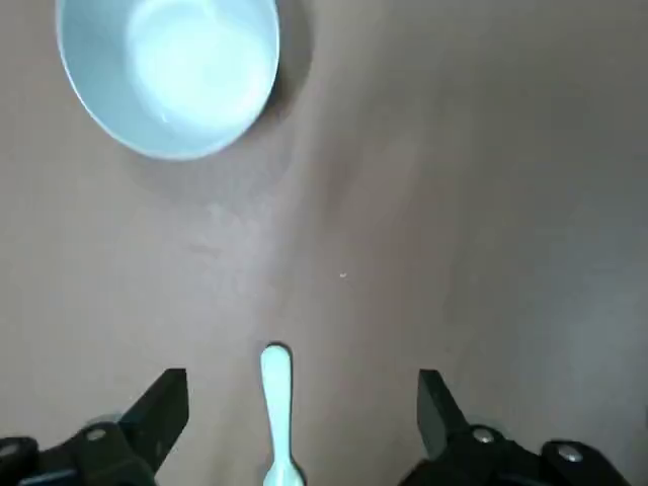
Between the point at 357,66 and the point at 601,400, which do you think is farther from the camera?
the point at 601,400

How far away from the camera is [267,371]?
0.317 m

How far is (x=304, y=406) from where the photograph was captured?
328mm

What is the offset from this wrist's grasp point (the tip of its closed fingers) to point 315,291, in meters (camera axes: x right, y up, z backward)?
(0.000, 0.018, -0.147)

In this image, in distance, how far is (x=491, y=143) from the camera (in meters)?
0.269

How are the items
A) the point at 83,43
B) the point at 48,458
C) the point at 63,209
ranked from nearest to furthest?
the point at 48,458, the point at 83,43, the point at 63,209

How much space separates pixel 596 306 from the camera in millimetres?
292

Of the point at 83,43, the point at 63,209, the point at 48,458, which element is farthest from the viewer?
the point at 63,209

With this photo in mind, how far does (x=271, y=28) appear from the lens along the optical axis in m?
0.235

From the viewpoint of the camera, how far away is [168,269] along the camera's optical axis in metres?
0.306

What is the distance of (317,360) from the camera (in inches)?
12.46

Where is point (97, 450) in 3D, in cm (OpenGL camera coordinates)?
(-5.3, -4.7, -9.0)

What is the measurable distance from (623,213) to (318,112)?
0.226 metres

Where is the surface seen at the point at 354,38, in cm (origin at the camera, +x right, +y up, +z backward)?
(1.9, 13.9, -25.9)

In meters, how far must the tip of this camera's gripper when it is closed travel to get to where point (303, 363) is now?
0.168

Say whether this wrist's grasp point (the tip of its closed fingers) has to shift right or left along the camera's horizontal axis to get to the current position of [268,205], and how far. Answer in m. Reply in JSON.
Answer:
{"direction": "left", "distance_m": 0.034}

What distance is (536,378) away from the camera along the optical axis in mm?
309

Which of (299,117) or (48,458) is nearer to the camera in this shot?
(48,458)

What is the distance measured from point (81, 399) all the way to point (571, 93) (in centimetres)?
45.1

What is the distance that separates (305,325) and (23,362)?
0.808 ft

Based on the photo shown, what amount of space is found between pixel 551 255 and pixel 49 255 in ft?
1.263

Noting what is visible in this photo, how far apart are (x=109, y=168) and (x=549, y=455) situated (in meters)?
0.310

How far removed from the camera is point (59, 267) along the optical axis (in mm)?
311

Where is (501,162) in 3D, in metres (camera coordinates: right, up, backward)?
(0.122, 0.060, -0.272)

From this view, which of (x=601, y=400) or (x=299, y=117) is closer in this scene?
(x=299, y=117)

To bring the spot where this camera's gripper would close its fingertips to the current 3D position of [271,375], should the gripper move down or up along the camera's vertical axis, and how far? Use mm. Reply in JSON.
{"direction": "down", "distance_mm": 52}

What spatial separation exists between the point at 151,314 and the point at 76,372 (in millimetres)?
91
